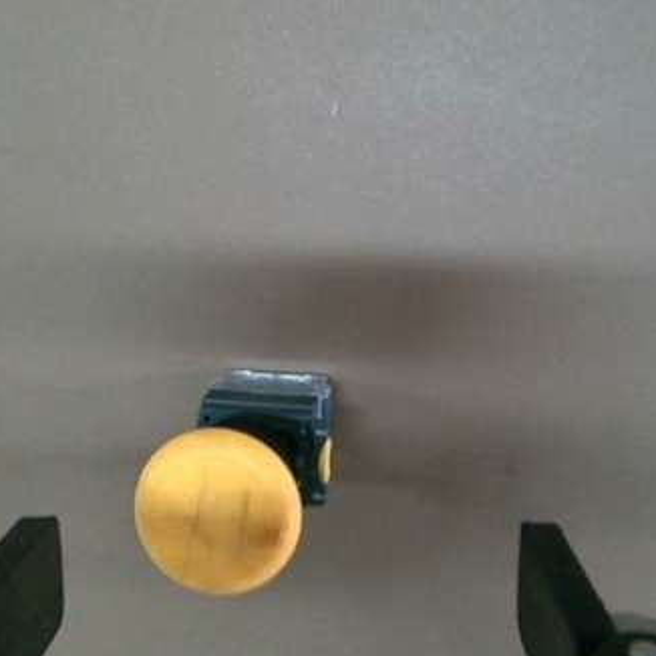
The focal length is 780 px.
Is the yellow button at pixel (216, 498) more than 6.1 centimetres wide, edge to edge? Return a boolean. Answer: False
